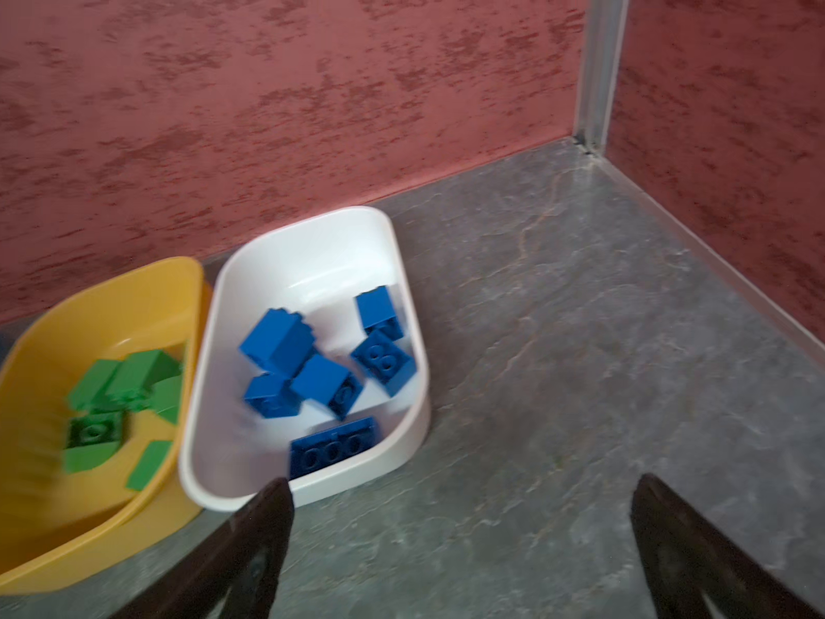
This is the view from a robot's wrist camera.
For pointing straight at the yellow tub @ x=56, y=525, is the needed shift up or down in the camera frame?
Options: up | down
down
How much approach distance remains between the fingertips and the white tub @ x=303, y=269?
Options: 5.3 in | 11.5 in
11.5 in
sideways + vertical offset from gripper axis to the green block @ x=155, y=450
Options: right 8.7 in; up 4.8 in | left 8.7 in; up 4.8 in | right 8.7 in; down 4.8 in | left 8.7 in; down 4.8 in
left 8.7 in; down 4.8 in
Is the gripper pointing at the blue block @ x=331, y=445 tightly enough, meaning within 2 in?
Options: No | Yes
No
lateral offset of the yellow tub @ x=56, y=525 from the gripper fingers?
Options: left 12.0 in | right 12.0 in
left 12.0 in
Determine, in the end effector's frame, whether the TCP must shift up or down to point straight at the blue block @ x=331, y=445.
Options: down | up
down
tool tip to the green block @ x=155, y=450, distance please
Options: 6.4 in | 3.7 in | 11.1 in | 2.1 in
11.1 in
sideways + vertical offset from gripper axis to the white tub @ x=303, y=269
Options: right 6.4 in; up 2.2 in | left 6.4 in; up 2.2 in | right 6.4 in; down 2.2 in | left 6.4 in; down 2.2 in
left 6.4 in; down 2.2 in
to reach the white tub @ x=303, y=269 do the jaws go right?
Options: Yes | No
No
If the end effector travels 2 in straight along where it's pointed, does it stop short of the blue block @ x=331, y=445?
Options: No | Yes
Yes
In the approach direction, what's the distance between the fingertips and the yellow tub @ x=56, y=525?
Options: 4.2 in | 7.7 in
4.2 in
